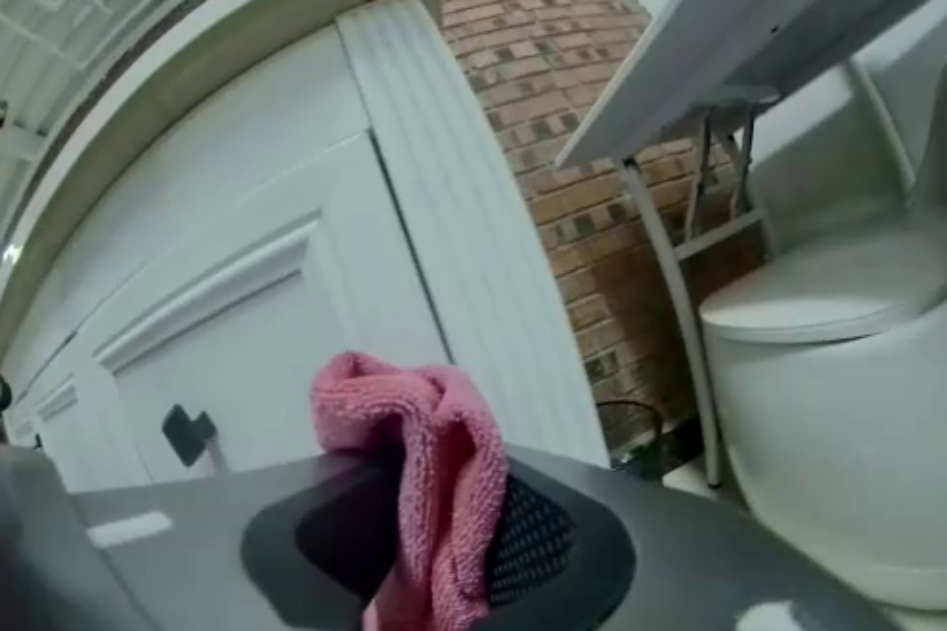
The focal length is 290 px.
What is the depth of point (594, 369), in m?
0.573
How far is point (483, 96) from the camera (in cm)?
60.3
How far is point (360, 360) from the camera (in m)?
0.099
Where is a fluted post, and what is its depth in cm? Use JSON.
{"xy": [460, 197], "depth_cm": 11.6}
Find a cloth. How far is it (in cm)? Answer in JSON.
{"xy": [425, 522], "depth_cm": 7.5}
